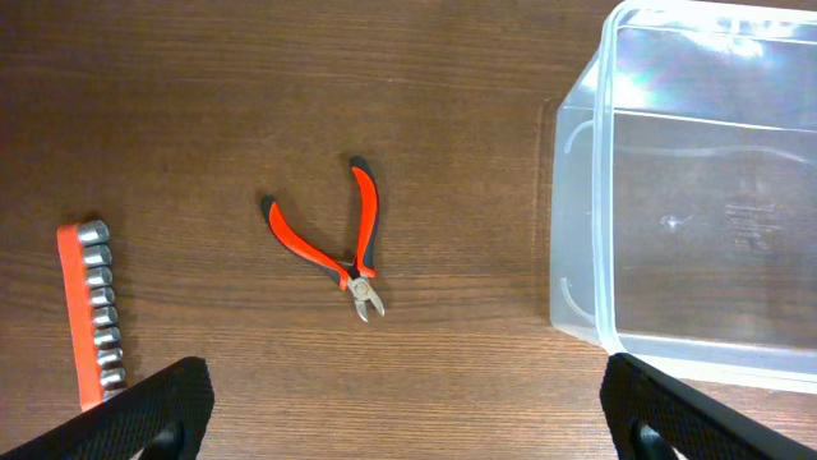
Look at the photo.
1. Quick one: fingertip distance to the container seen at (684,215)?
It's 28.3 cm.
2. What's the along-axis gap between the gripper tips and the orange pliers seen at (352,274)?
I'd say 16.4 cm.
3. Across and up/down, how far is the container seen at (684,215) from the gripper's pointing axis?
It's 19.6 cm right and 4.7 cm down.
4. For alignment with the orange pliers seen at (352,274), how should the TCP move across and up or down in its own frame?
It's 3.8 cm left and 7.4 cm down.
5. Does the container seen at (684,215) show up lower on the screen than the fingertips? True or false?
False.
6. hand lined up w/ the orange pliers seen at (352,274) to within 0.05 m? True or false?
false
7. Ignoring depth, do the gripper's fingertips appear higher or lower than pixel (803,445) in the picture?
In the picture, the gripper's fingertips appear higher than pixel (803,445).
